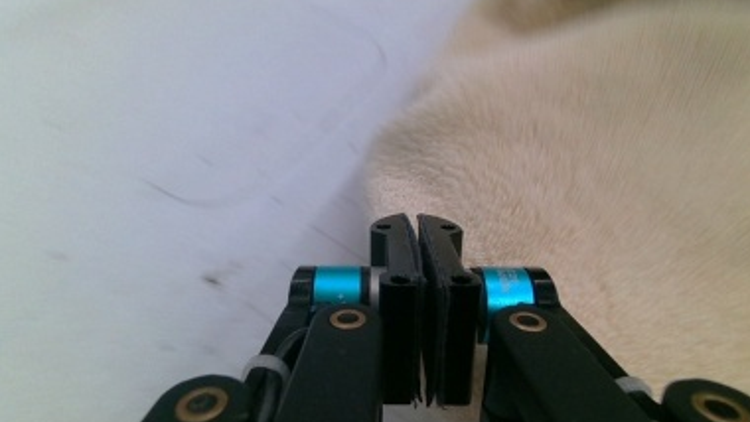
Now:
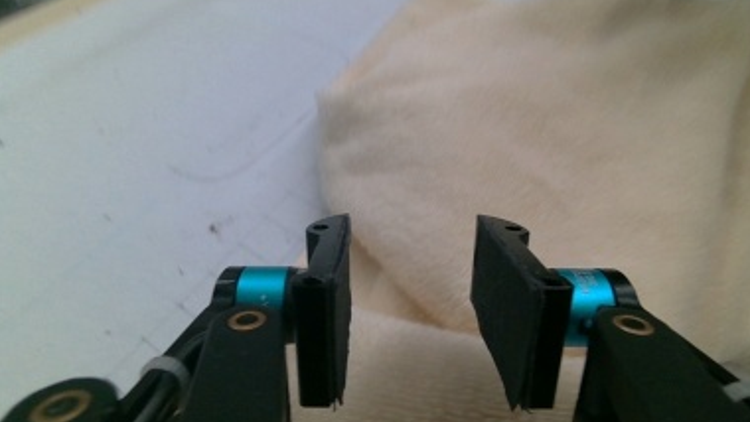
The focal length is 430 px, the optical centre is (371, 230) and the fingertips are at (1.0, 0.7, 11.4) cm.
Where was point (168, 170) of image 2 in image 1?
[146, 187]
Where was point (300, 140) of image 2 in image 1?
[325, 156]
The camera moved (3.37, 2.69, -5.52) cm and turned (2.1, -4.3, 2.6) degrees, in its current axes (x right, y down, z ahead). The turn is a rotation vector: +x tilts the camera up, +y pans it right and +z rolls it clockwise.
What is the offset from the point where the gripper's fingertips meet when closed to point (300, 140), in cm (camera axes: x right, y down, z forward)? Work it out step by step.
In image 1: (325, 156)
Lens distortion: small
Without the rotation = (325, 156) rotated by (-2.1, 4.3, -2.6) degrees = (355, 174)
Shift in x = 355 - 300 = 55 px
Pixels from centre = 355 - 371 = -16 px
Depth = (focal length · move right - pixels from centre · move ahead) / shift = (430 · 3.37 - (-16) · (-5.52)) / 55 = (1449.1 - 88.32) / 55 = 1360.78 / 55 = 24.7 cm
Right of the camera = (x - centre x) · depth / focal length = (300 - 371) · 24.7 / 430 = -4.1 cm
Down from the camera = (y - centre y) · depth / focal length = (140 - 230) · 24.7 / 430 = -5.2 cm
Offset = (right, down, depth) - fingertips = (-4.1, -5.2, 24.7) - (1.0, 0.7, 11.4) = (-5.1, -5.9, 13.3) cm
Between the fingers? no
